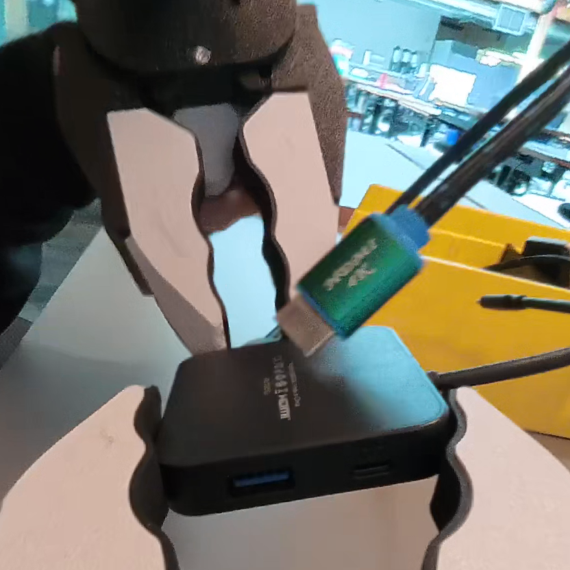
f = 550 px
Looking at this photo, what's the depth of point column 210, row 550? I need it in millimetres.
214
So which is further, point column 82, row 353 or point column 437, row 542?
point column 82, row 353
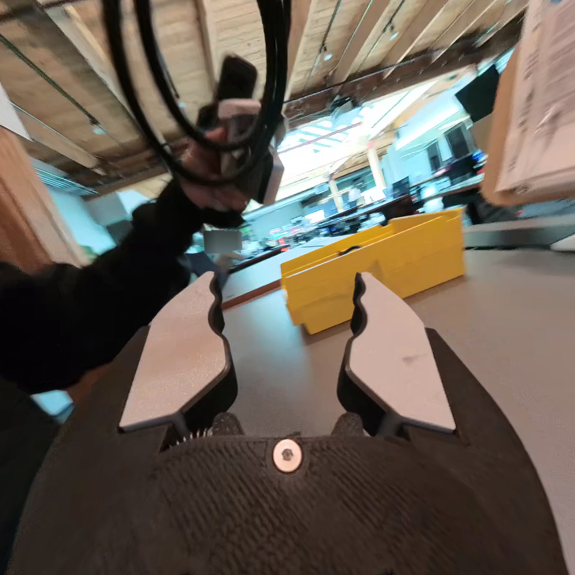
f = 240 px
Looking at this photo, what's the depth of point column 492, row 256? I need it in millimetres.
406
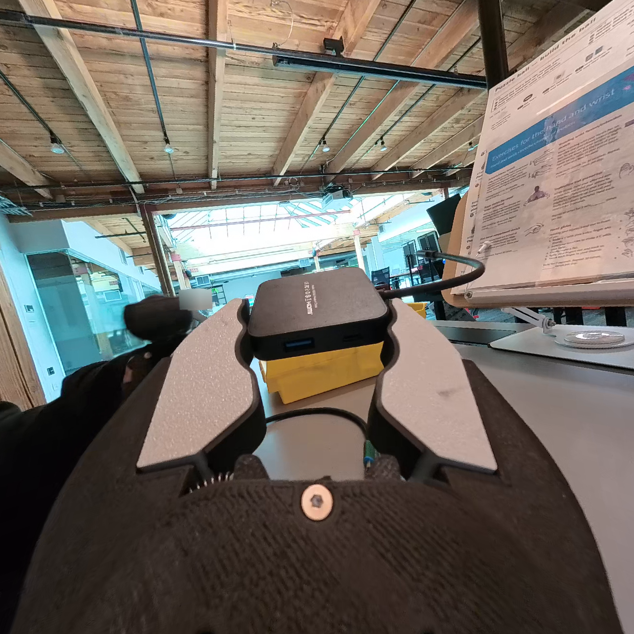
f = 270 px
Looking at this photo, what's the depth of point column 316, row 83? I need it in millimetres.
3258
